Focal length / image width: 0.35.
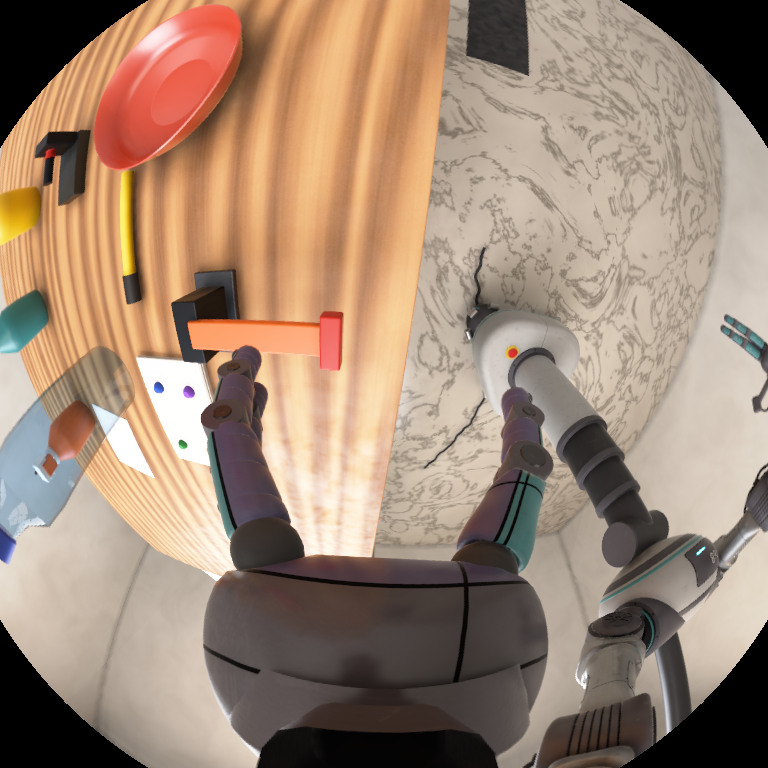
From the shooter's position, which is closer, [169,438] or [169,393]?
[169,393]

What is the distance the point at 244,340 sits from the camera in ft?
0.64

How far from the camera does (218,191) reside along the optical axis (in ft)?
0.58

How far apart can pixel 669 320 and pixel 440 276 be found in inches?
56.78

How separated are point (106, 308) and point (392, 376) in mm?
415

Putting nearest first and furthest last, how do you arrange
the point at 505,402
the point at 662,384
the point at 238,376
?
the point at 238,376 < the point at 505,402 < the point at 662,384

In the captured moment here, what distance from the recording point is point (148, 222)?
179 millimetres

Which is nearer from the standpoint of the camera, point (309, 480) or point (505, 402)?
point (505, 402)

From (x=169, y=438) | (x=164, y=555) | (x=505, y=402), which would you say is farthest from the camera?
(x=164, y=555)

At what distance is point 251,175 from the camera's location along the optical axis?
6.75 inches

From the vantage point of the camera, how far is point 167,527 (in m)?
0.61

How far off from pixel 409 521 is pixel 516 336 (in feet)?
5.22

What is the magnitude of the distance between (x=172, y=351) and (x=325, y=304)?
0.21 meters

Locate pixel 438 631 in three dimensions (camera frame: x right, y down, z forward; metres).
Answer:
(0.006, 0.028, 0.021)

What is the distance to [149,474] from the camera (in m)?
0.43

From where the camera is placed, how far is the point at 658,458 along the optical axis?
1.16m

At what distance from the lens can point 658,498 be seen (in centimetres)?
107.4

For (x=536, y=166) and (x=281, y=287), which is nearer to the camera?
(x=281, y=287)

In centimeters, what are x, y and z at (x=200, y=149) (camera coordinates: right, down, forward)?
(-17.6, -22.5, 14.7)

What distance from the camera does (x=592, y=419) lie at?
1.637ft

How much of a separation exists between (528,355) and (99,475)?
1477mm

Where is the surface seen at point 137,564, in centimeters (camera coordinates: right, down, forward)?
(-217.8, 159.5, 129.1)

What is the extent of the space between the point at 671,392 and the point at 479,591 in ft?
7.41
